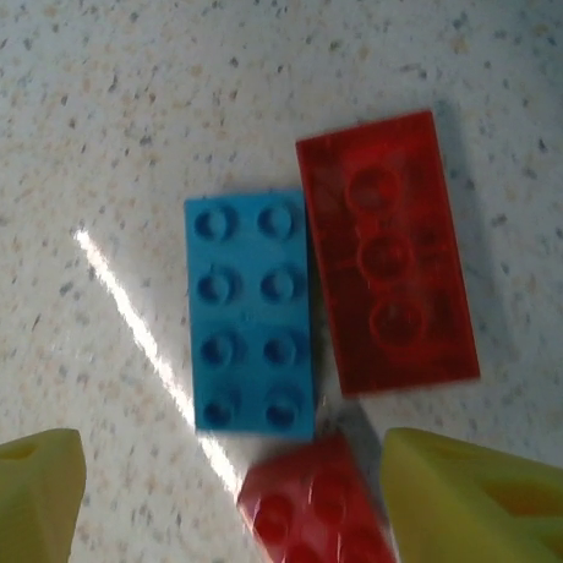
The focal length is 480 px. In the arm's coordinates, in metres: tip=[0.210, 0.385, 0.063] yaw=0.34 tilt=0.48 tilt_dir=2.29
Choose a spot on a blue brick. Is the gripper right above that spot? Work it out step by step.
Blue brick: at (249, 288)
Where the gripper would land: (254, 406)
Offset right in the picture ~ -0.001 m
Offset up in the picture ~ 0.030 m
Picture right, in the arm's axes = (cos(yaw), sin(yaw)) = (cos(0.34), sin(0.34)) = (0.943, 0.333)
Picture up, in the arm's axes = (-sin(yaw), cos(yaw)) = (-0.333, 0.943)
Move = offset right * picture right + offset up * picture up = -0.001 * (0.943, 0.333) + 0.030 * (-0.333, 0.943) = (-0.011, 0.028) m
Target = tip + move = (0.210, 0.385) + (-0.011, 0.028) = (0.199, 0.413) m
Length of the move = sqrt((-0.011)**2 + 0.028**2) = 0.030 m
Lined up (within 0.02 m)? 0.030 >= 0.02, so no
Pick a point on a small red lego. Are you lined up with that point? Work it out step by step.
Small red lego: at (302, 502)
Where the gripper would land: (254, 406)
Offset right in the picture ~ 0.012 m
Offset up in the picture ~ -0.024 m
Picture right, in the arm's axes = (cos(yaw), sin(yaw)) = (cos(0.34), sin(0.34)) = (0.943, 0.333)
Picture up, in the arm's axes = (-sin(yaw), cos(yaw)) = (-0.333, 0.943)
Move = offset right * picture right + offset up * picture up = 0.012 * (0.943, 0.333) + (-0.024) * (-0.333, 0.943) = (0.019, -0.019) m
Target = tip + move = (0.210, 0.385) + (0.019, -0.019) = (0.229, 0.366) m
Length of the move = sqrt(0.019**2 + (-0.019)**2) = 0.027 m
Lined up (within 0.02 m)? 0.027 >= 0.02, so no
